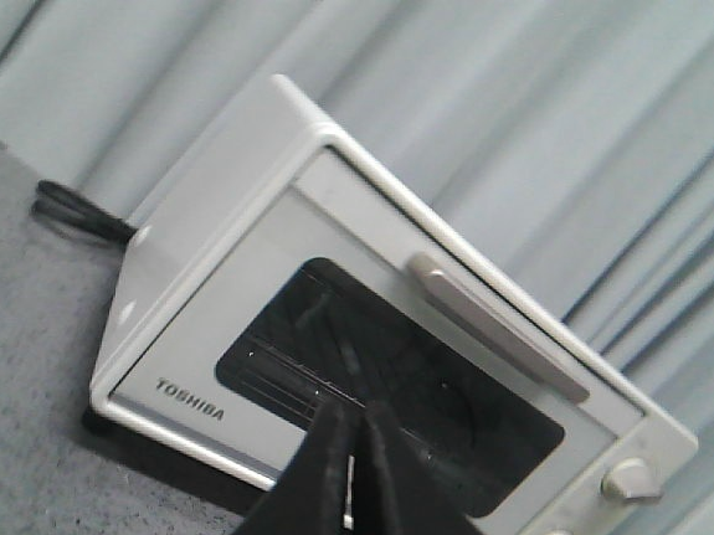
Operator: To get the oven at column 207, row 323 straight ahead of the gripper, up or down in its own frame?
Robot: Down
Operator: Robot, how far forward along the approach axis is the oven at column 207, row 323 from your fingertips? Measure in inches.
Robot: 7.2 inches
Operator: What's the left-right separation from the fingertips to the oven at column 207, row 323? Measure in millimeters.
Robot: Left: 71 millimeters
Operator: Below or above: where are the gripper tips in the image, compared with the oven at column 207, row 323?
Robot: Below
